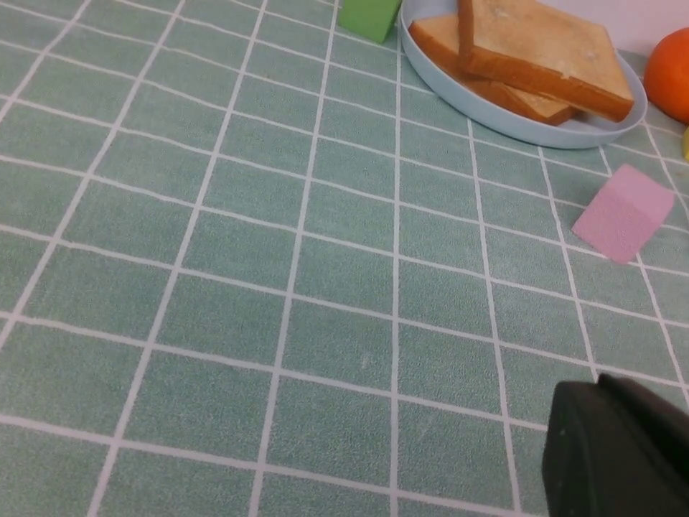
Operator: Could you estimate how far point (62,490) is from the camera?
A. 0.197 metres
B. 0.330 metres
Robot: A.
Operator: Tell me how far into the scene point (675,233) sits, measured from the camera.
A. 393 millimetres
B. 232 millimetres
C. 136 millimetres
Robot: A.
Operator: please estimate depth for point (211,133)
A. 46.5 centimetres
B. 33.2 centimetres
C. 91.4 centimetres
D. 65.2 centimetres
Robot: B.
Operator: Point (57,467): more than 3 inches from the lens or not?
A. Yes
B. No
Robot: A.
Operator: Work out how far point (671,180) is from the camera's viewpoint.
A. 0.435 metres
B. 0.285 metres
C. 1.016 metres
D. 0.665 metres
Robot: A.
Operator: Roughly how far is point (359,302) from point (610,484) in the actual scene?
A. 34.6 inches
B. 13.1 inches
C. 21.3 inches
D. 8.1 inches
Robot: D.
